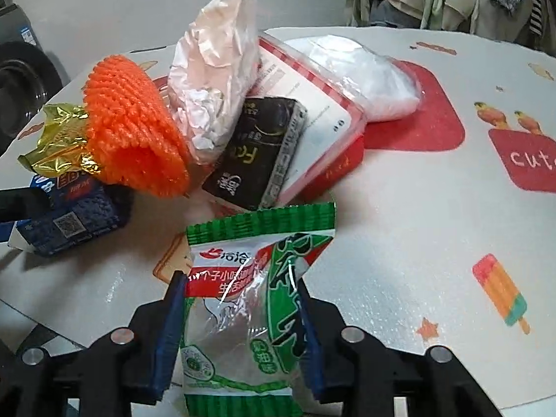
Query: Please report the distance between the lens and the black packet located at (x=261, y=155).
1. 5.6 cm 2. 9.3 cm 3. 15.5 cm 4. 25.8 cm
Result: 3
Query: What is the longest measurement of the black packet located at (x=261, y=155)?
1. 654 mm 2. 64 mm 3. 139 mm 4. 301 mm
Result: 2
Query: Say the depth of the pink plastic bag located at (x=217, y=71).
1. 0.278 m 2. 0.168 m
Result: 2
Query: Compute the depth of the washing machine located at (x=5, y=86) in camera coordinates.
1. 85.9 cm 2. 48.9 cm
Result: 1
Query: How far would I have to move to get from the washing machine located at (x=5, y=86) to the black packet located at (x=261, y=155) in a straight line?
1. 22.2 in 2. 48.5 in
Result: 2
